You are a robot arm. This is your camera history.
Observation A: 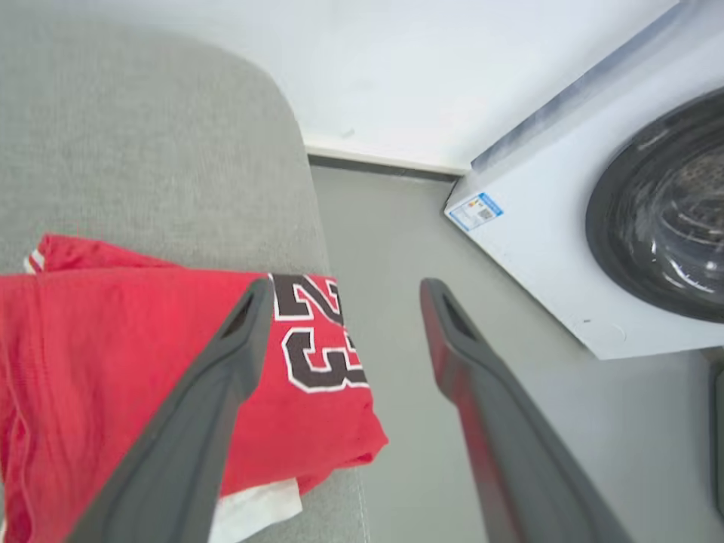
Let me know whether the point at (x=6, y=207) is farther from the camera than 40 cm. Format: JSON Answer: {"answer": false}
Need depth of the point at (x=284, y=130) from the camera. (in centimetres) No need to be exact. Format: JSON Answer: {"answer_cm": 30}
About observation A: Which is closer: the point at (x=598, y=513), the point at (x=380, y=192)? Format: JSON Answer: {"answer": "point at (x=598, y=513)"}
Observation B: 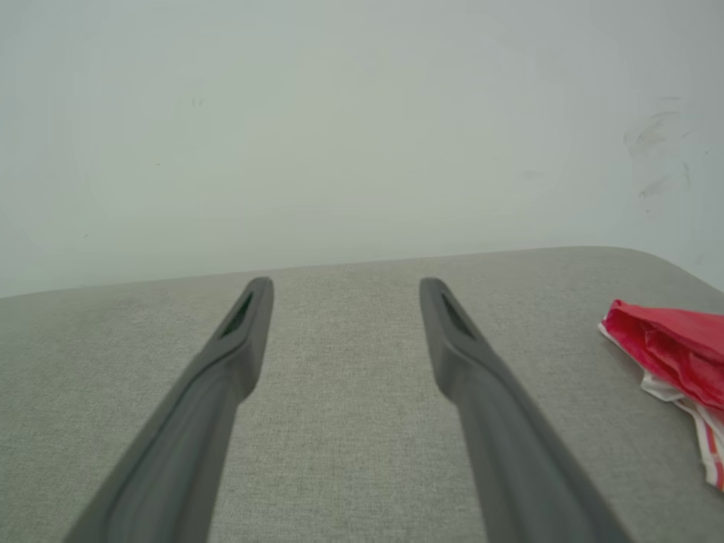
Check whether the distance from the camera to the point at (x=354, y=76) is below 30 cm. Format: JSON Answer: {"answer": false}
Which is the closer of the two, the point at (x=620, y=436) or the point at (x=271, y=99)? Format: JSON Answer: {"answer": "point at (x=620, y=436)"}
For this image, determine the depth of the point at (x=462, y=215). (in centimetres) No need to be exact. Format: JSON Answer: {"answer_cm": 67}
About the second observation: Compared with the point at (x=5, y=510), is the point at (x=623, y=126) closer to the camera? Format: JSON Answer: {"answer": false}
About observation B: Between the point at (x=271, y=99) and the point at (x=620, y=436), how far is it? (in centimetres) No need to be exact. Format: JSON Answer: {"answer_cm": 62}
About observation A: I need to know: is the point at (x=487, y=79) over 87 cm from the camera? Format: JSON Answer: {"answer": false}
